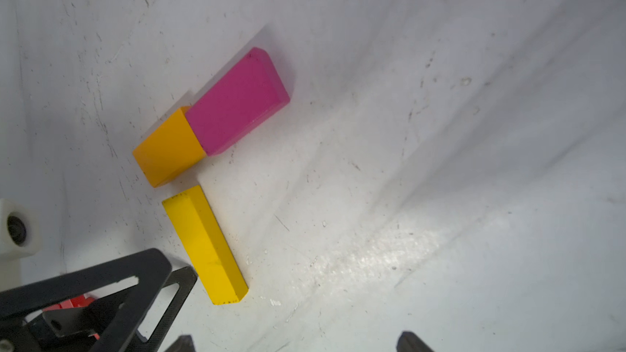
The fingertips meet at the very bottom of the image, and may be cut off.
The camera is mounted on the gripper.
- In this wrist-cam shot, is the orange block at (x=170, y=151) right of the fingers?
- No.
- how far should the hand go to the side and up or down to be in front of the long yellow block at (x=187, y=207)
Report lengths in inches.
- Depth aside, aligning with the long yellow block at (x=187, y=207) needs a move of 3.1 inches to the left and 0.3 inches up.
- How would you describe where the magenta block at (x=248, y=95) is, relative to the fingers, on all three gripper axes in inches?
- The move that takes the tool tip to the magenta block at (x=248, y=95), in its own frame, is 1.0 inches to the left, 3.1 inches up and 3.2 inches forward.
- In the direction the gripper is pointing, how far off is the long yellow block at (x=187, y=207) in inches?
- The approach-axis offset between the TCP and the long yellow block at (x=187, y=207) is 3.8 inches.
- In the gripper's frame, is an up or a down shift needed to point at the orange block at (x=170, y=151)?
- For pointing at the orange block at (x=170, y=151), the required vertical shift in the gripper's frame is up.
